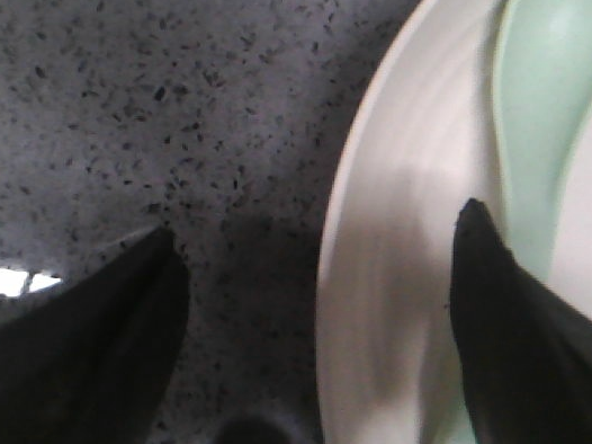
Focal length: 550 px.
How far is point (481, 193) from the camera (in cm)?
14.9
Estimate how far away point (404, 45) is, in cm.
12.2
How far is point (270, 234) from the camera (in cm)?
14.2
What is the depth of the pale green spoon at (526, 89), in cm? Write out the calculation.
Physical size ~ 2.8 cm
Edges: (492, 78), (588, 109)
Size in the image = sqrt((588 - 492)**2 + (109 - 78)**2) = 101 px
Distance from the camera = focal length * physical size / size in the image = 550 * 2.8 / 101 = 15.2 cm
